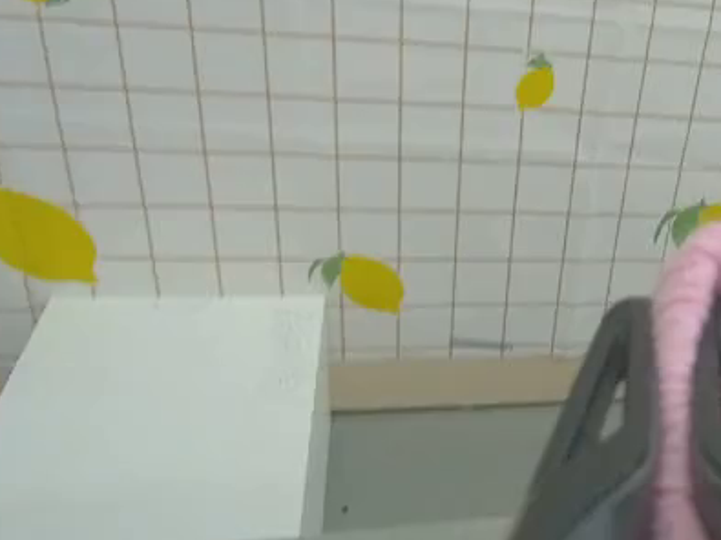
Give me the direct distance from the surface at (327, 165) to the white block at (141, 420).
Answer: approx. 24.2 cm
Give me the direct distance from the surface at (424, 413) to the surface at (506, 305).
Answer: approx. 15.6 cm
Give me the direct distance from the surface at (654, 114) to the surface at (446, 37).
Answer: approx. 18.9 cm
Give me the direct distance from the surface at (422, 249) to the surface at (227, 28).
Answer: approx. 24.4 cm
What is the depth value of the white block at (141, 420)?
Answer: approx. 74.1 cm
Report the depth value at the surface at (422, 249).
Answer: approx. 82.9 cm
